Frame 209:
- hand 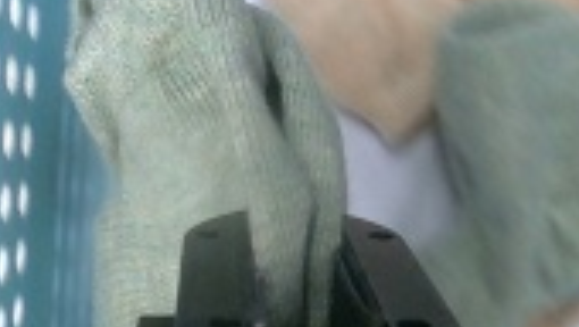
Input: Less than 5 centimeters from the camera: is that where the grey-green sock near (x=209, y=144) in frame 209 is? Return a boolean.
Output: False
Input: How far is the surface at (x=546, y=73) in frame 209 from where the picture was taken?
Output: 16.3 centimeters
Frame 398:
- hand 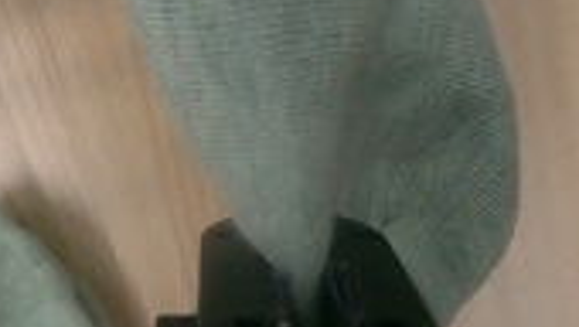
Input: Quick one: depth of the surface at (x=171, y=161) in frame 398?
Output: 19.2 centimeters
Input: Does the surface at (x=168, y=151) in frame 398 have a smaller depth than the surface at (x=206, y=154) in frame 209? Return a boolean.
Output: False
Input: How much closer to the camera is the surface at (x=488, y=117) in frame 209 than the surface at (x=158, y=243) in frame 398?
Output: 3.5 centimeters
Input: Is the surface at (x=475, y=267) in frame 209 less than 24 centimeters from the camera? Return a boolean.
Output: True
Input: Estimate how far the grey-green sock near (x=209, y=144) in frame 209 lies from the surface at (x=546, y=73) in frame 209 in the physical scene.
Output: 8.4 centimeters
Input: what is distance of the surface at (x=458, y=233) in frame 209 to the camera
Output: 18.2 centimeters
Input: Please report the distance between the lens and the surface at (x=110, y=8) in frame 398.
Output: 18.7 centimeters
